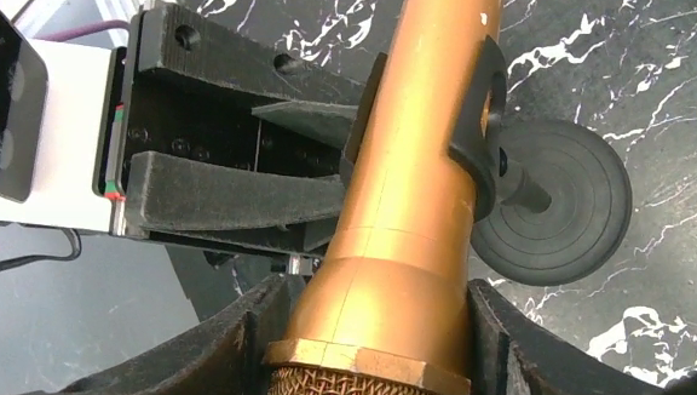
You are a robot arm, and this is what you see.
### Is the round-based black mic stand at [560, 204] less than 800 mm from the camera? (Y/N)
Y.

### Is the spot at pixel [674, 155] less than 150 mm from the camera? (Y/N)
N.

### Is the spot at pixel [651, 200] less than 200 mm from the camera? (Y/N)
N.

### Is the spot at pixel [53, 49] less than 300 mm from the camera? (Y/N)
Y.

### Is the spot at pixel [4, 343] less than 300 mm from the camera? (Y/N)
N.

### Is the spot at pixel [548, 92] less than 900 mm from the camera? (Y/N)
Y.

